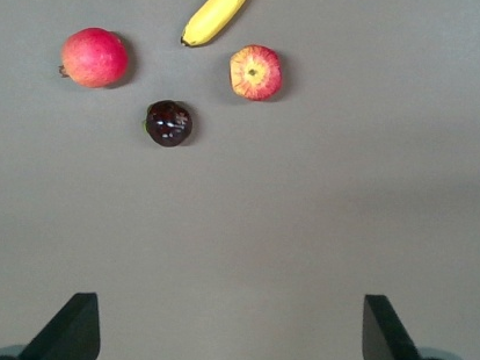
- What is the vertical displacement of the dark round fruit from the gripper axis in the end effector's frame?
- 5.5 cm up relative to the gripper axis.
- Give the horizontal offset in the image from the fingertips to the dark round fruit.
- Approximately 10.5 cm to the left.
- Say the depth of the dark round fruit.
- Depth: 57.3 cm.
